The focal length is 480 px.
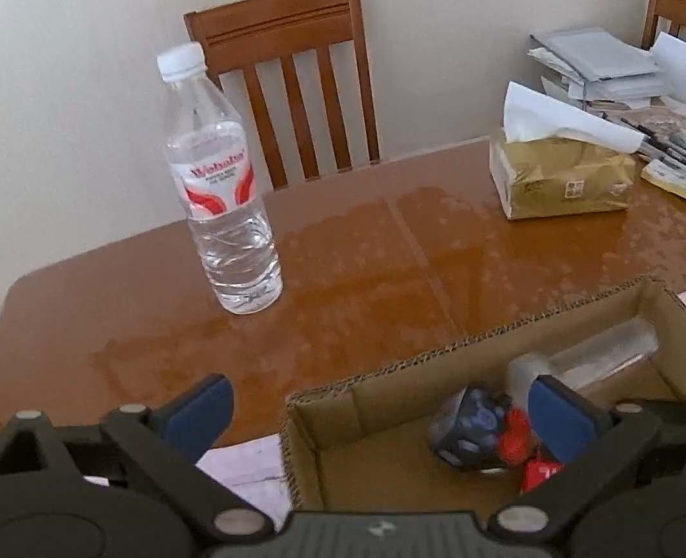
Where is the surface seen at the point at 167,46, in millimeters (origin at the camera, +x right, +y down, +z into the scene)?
(-397, -507, 925)

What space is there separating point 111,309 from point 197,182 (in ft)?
0.66

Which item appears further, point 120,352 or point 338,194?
point 338,194

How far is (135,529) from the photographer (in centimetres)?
5.6

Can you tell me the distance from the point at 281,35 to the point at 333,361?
826mm

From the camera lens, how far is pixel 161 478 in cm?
7.2

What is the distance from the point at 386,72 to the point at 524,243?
837mm

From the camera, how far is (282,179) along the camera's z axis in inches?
44.82

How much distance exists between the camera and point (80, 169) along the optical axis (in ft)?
3.44

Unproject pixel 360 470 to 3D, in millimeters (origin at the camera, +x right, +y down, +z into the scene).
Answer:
(9, 116, 276)

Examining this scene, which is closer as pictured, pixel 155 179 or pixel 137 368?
pixel 137 368

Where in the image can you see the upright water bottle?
[219,193]

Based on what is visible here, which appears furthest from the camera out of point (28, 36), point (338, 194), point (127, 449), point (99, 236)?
point (99, 236)

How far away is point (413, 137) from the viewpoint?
48.61 inches

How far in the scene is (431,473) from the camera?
267mm

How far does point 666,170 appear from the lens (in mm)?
439

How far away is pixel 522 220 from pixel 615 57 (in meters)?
0.84

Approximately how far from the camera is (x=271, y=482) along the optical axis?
0.29 m
